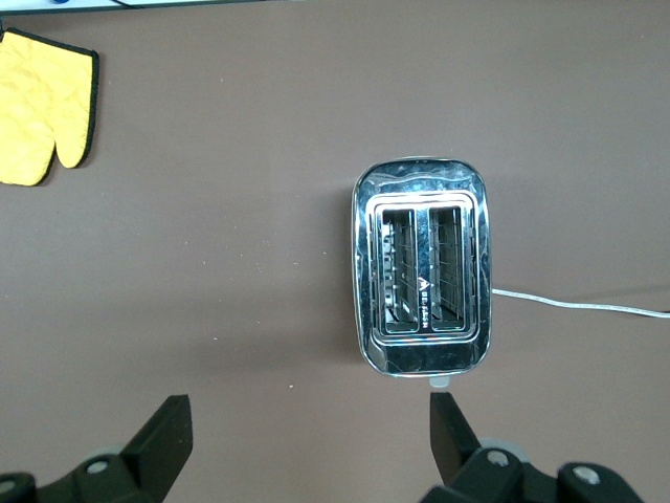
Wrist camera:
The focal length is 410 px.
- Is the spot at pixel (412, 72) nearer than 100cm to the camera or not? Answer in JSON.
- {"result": true}
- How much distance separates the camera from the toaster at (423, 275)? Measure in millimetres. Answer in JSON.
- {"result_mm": 452}
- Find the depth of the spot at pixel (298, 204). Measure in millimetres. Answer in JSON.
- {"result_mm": 630}
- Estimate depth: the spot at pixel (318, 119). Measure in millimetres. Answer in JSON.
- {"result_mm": 624}
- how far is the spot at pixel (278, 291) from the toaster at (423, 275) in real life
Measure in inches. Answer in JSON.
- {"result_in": 10.5}
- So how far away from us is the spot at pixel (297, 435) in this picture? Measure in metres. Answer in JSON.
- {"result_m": 0.647}
